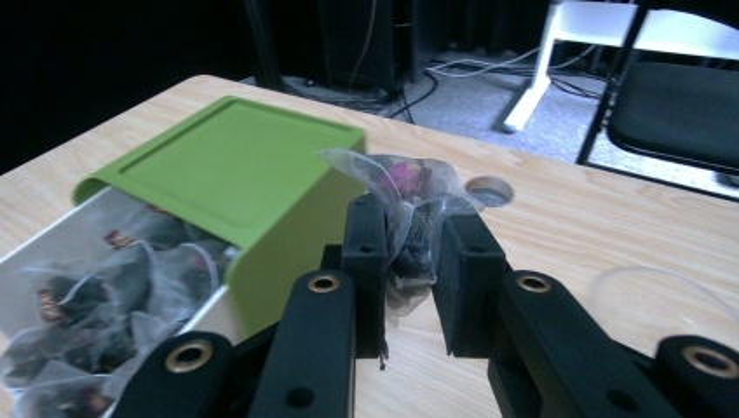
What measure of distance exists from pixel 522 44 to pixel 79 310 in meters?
2.21

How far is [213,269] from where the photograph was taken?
0.20m

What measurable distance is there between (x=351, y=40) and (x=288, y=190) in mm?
1410

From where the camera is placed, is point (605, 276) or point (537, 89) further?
point (537, 89)

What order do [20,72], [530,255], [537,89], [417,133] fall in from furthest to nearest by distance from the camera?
[537,89]
[20,72]
[417,133]
[530,255]

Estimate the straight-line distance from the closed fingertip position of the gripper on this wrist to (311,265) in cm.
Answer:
14.6

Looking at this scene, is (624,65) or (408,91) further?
(408,91)

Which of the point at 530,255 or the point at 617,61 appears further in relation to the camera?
the point at 617,61

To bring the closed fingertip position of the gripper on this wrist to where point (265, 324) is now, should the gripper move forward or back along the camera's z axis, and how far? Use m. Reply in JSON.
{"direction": "forward", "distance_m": 0.109}

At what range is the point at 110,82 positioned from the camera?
1081mm

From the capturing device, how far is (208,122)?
291 millimetres

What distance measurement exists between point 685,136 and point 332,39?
1.16 metres

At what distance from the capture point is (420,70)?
1.73m

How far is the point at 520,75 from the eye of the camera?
188.3cm

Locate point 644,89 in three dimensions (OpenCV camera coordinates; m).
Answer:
(0.625, -0.270, 0.854)

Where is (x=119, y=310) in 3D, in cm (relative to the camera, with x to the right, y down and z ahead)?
(-14.4, 5.9, 21.7)

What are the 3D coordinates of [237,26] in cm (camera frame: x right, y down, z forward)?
(-50.6, -70.3, 145.7)

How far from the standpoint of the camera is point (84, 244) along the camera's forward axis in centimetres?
24.4

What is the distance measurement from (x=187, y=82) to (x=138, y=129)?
153 mm

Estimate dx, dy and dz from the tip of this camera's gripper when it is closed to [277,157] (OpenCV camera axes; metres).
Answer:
(-0.069, -0.040, 0.139)

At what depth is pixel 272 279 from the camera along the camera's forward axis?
21.3 cm

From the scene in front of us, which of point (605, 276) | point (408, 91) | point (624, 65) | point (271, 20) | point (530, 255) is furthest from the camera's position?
point (408, 91)

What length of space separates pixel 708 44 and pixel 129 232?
5.584ft

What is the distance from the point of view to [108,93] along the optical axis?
3.557ft

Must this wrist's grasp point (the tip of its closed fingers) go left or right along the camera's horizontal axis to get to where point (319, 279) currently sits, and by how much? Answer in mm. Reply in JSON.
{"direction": "left", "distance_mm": 18}

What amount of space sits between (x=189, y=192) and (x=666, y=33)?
5.351ft

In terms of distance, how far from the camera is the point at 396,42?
155.7 cm
